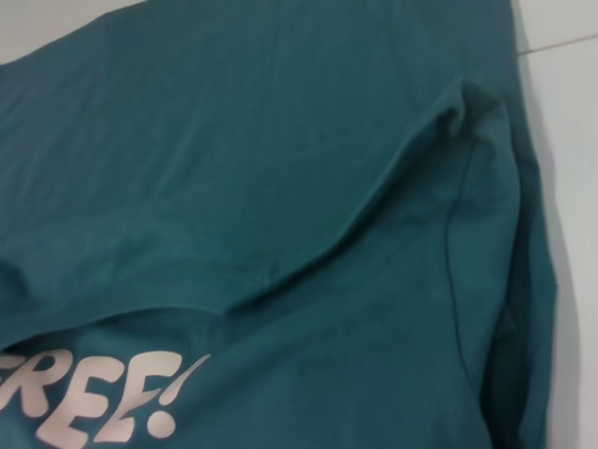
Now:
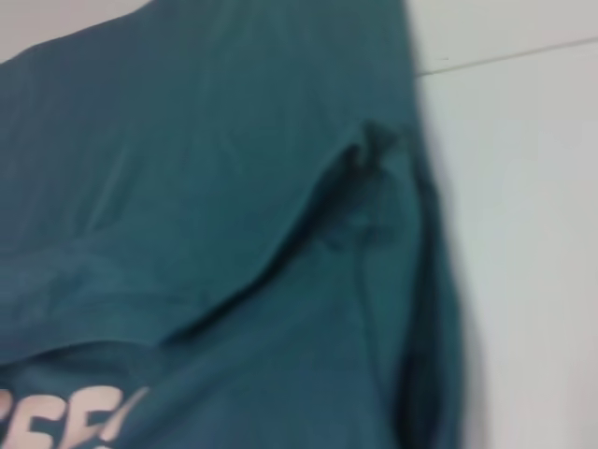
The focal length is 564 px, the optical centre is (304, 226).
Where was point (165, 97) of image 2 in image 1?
[194, 102]
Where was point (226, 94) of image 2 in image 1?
[257, 96]
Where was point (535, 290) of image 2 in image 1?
out of view
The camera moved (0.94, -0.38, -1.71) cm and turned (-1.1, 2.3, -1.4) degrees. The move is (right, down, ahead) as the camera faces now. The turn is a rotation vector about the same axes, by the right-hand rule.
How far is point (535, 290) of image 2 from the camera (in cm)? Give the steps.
Match in image 1: out of view, so can't triangulate
Depth ≈ 25.8 cm
